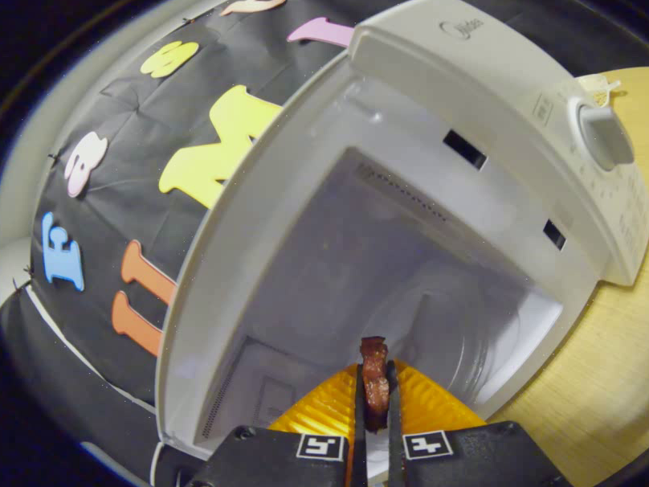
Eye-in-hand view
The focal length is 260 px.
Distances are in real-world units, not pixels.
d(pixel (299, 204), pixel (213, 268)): 43 mm
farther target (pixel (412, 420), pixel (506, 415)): Pixel (506, 415)
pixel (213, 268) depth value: 92 mm
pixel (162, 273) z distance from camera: 549 mm
